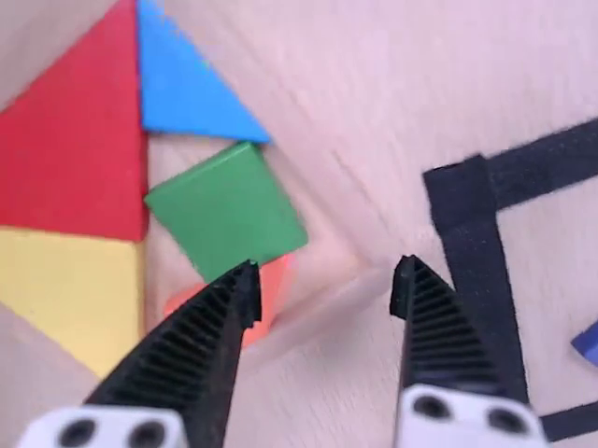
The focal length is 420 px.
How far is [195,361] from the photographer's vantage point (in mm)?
90

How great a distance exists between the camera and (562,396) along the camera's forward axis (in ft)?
0.56

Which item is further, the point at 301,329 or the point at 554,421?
the point at 554,421

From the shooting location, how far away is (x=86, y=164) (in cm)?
12.1

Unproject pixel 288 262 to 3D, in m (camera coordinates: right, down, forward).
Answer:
(-0.002, 0.015, 0.141)

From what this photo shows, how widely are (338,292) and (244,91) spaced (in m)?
0.07

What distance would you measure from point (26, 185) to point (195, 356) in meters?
0.08

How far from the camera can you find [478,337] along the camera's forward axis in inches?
3.69

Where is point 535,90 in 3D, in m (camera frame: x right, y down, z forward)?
(0.069, -0.037, 0.121)

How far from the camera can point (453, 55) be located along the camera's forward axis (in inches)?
4.59

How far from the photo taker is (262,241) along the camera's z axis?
0.13 metres

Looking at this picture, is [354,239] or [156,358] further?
[354,239]

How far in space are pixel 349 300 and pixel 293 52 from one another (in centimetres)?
8.3

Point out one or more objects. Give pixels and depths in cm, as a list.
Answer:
- green square [225,210]: 12.7 cm
- light blue triangle [182,89]: 11.3 cm

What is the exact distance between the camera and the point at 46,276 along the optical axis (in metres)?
0.14

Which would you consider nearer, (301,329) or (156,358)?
(156,358)

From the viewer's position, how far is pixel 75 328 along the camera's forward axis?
14.3cm

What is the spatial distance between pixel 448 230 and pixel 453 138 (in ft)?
0.10
